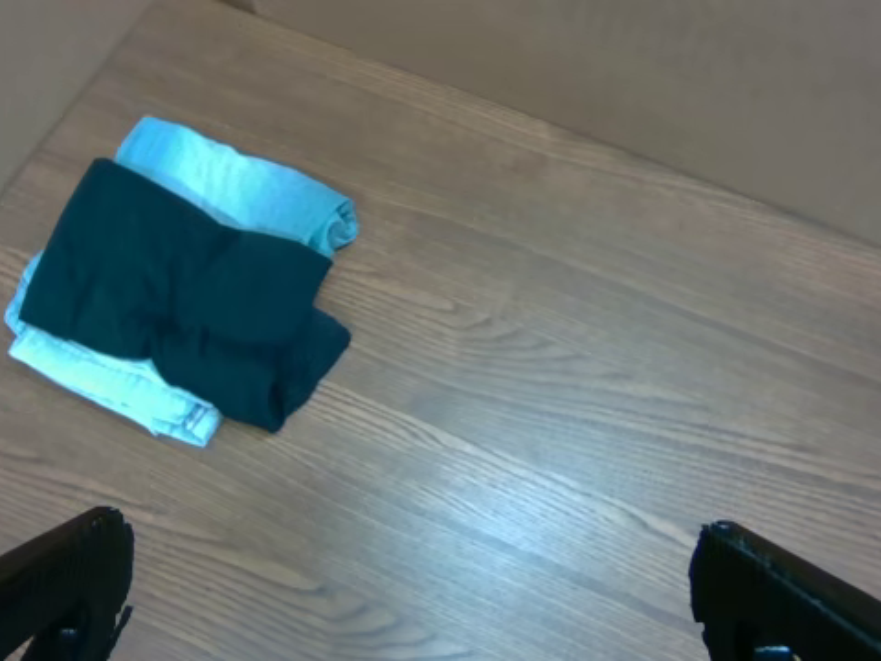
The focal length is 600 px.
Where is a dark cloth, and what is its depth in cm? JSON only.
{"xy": [167, 287], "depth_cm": 52.3}
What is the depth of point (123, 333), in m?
0.501
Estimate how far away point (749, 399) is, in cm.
58.1
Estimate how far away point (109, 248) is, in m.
0.512
